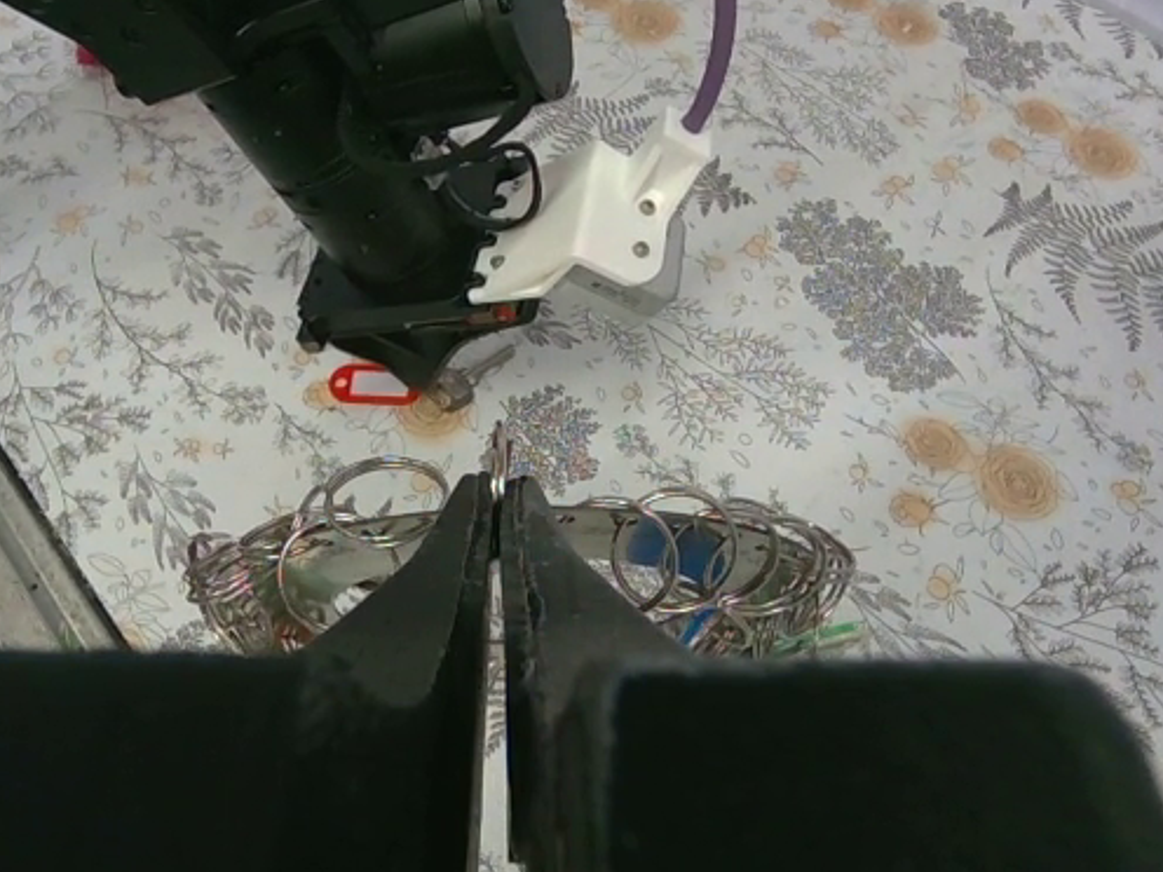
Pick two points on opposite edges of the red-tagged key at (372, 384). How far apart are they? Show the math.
Physical size: about 3.9 cm
Endpoints: (331, 382), (406, 386)
Apparent size = sqrt((406 - 331)^2 + (386 - 382)^2) = 75 px
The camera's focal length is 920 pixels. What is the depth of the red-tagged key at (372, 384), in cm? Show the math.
Depth = focal length * physical size / apparent size = 920 * 3.9 / 75 = 47.8 cm
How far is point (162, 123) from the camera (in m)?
0.571
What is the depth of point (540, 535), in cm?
11.3
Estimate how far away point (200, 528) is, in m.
0.441
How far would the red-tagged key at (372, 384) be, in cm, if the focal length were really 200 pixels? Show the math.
Depth = focal length * physical size / apparent size = 200 * 3.9 / 75 = 10.4 cm
